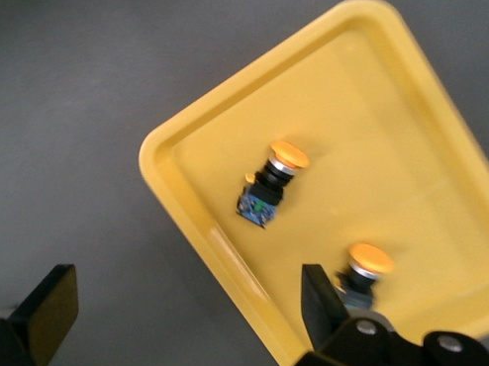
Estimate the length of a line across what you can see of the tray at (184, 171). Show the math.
Physical span ≈ 26.7 cm
Opposite edges: (229, 295), (471, 134)
Span in pixels = √((471 - 229)² + (295 - 134)²) = 291 px
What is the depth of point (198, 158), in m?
0.390
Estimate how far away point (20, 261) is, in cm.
45.5
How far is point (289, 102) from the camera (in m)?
0.364
